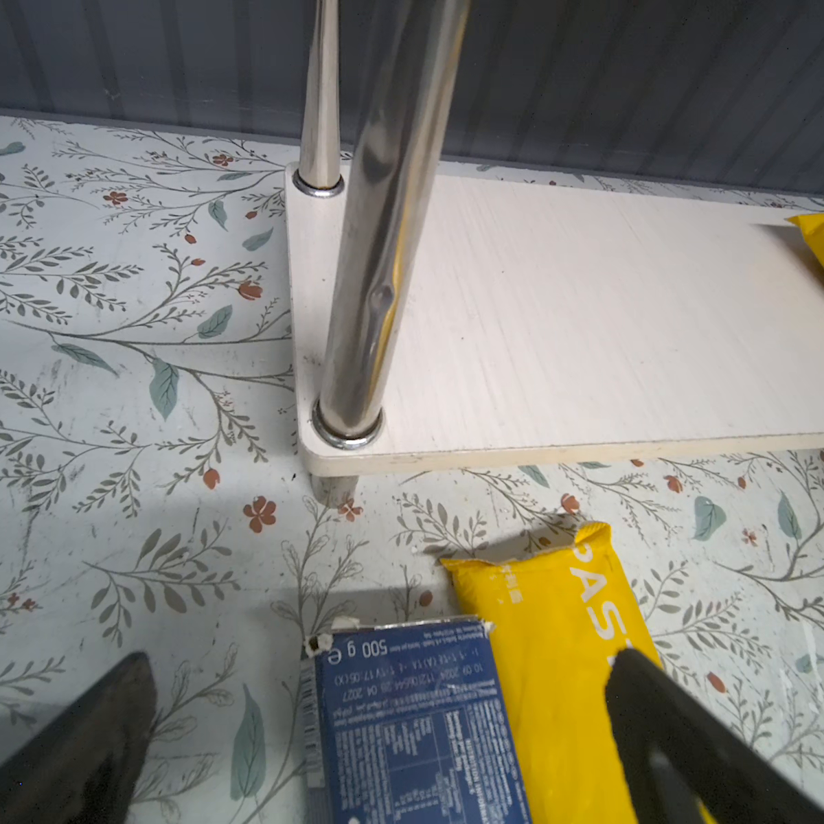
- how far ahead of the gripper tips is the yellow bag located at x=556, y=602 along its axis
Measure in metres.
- 0.085 m forward.
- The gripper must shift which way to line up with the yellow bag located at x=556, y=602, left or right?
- That's right.
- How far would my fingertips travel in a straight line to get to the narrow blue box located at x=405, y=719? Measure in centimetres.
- 9.0 cm away.
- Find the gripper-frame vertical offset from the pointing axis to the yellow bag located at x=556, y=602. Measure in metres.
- The gripper should go 0.075 m down.
